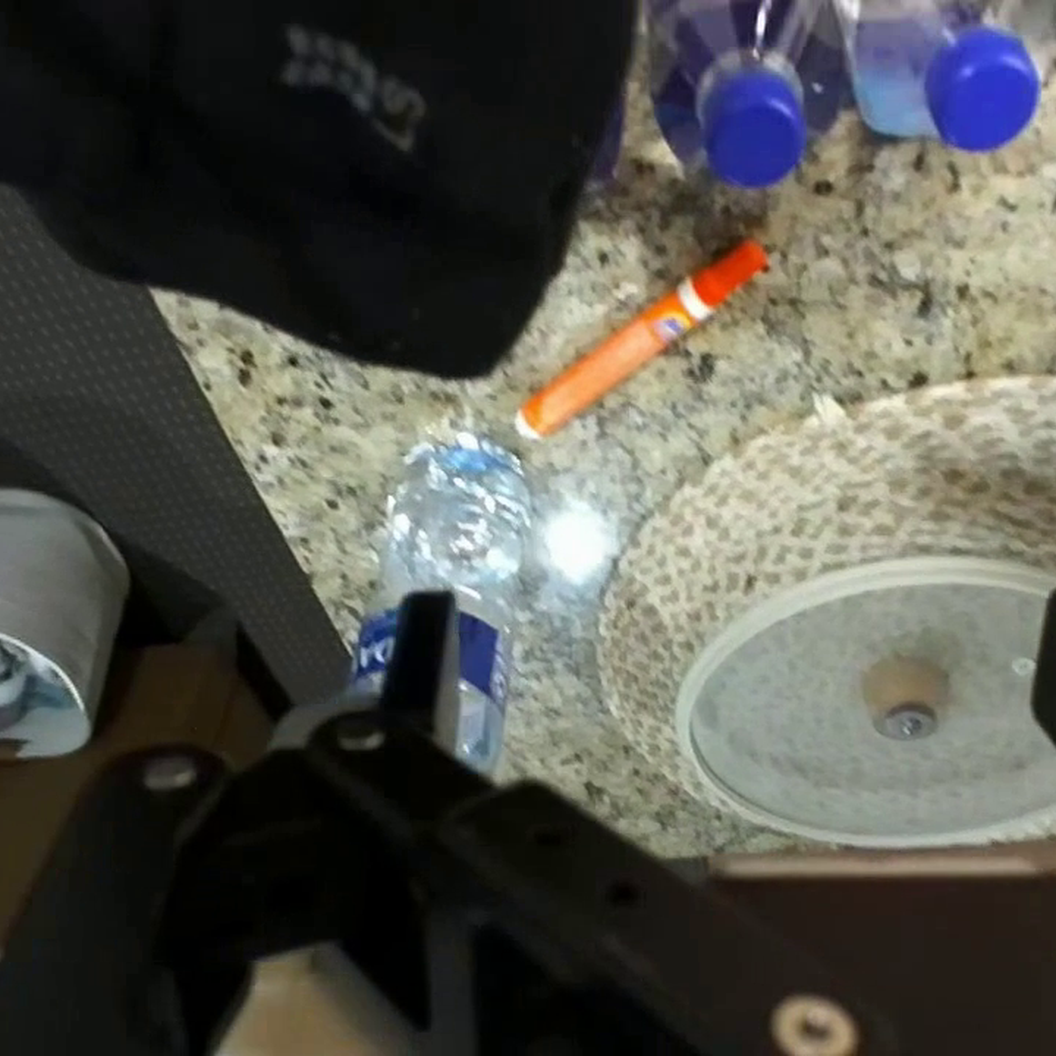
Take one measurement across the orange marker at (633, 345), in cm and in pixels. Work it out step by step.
True span ≈ 12.9 cm
Opposite edges: (520, 431), (762, 249)
Span in pixels = sqrt((762 - 520)^2 + (431 - 249)^2) = 303 px
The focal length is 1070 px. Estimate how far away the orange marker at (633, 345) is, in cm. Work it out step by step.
Distance = focal length * true span / span in pixels = 1070 * 12.9 / 303 = 45.6 cm
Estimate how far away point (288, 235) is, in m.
0.165
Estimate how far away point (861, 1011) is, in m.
0.070
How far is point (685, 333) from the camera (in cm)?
45.2
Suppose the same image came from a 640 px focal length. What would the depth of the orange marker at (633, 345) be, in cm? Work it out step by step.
Distance = focal length * true span / span in pixels = 640 * 12.9 / 303 = 27.2 cm
